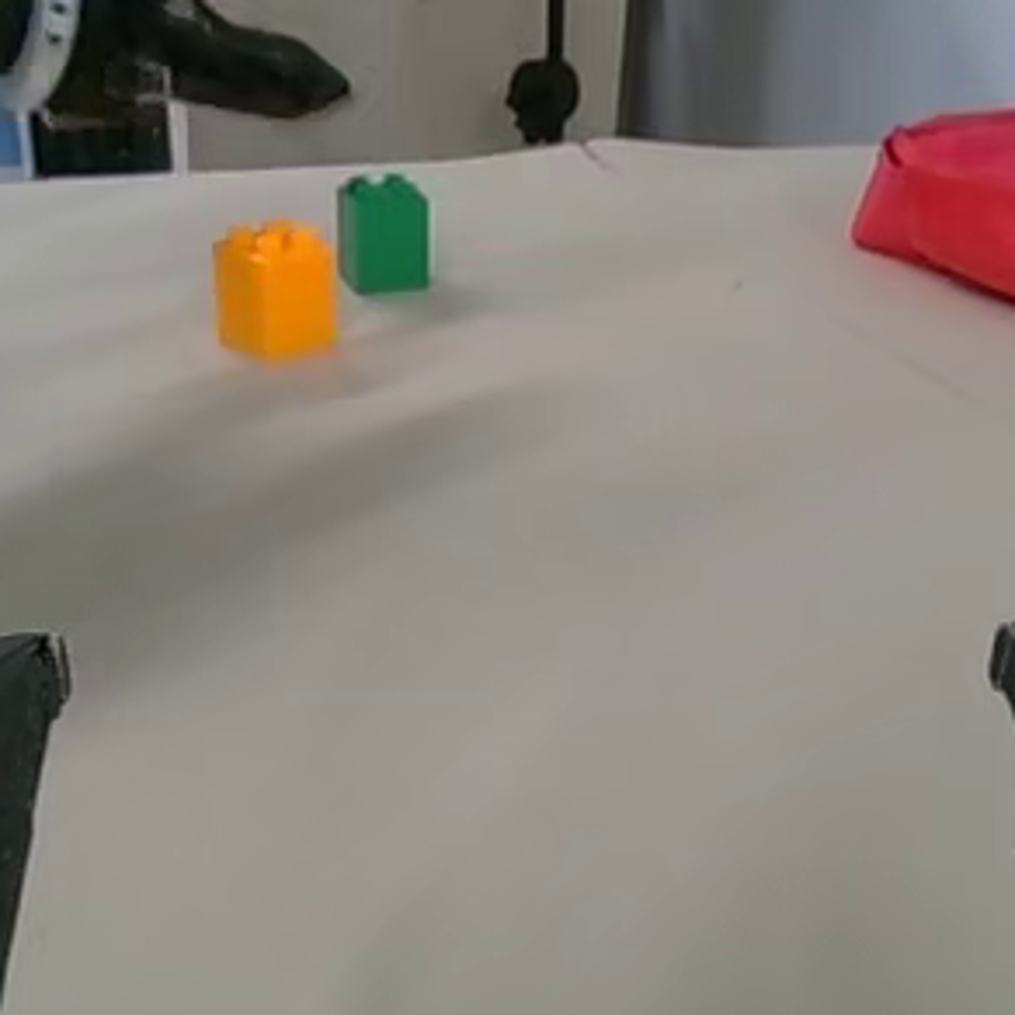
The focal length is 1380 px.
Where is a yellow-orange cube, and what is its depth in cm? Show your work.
Pixel: (272, 272)
Opposite edges: (278, 224), (278, 359)
Apparent size = 359 - 224 = 135 px
Real size ~ 4.6 cm
Depth = focal length * real size / apparent size = 1380 * 4.6 / 135 = 47.0 cm
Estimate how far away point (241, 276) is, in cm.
47.5
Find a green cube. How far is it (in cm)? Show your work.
Pixel: (380, 210)
Opposite edges: (385, 179), (385, 293)
Apparent size = 293 - 179 = 114 px
Real size ~ 4.5 cm
Depth = focal length * real size / apparent size = 1380 * 4.5 / 114 = 54.5 cm
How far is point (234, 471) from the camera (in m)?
0.407
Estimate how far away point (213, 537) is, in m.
0.368
